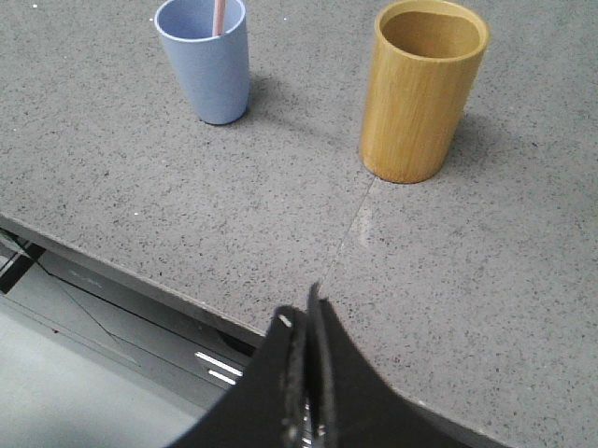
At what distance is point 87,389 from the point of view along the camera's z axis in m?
1.138

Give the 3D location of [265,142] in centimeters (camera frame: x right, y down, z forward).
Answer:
(-3.0, -7.1, 45.7)

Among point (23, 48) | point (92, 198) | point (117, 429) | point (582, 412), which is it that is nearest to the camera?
point (582, 412)

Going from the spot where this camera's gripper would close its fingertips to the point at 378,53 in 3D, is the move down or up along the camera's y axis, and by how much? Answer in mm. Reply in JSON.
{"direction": "up", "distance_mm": 148}

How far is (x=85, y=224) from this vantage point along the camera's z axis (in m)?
0.405

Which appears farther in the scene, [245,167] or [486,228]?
[245,167]

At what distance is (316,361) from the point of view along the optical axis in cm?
9.0

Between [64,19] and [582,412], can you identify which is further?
[64,19]

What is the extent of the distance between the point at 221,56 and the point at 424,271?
0.246 metres

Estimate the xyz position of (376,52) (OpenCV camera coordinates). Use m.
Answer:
(0.059, -0.118, 0.340)

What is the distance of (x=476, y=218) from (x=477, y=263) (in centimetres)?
4.5

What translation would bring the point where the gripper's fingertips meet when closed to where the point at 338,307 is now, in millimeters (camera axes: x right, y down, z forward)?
(30, 40, 236)

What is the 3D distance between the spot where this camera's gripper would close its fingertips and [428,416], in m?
0.241

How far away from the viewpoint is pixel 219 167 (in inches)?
17.29

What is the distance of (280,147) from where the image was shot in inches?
17.81

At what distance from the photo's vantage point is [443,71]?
318 mm

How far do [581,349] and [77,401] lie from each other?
1.136 meters

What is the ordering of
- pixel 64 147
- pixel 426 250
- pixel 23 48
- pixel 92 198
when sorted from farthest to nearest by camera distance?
pixel 23 48
pixel 64 147
pixel 92 198
pixel 426 250

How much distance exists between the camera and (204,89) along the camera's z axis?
0.424m

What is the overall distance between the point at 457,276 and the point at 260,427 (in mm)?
328

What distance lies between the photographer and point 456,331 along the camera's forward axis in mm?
339

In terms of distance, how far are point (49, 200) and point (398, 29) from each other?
339mm

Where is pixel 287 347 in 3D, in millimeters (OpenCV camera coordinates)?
(-2, 26, 90)

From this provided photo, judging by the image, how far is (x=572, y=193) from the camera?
16.14 inches

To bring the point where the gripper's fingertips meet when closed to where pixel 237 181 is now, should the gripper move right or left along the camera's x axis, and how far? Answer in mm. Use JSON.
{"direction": "left", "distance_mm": 57}

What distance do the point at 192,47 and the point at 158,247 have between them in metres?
0.169
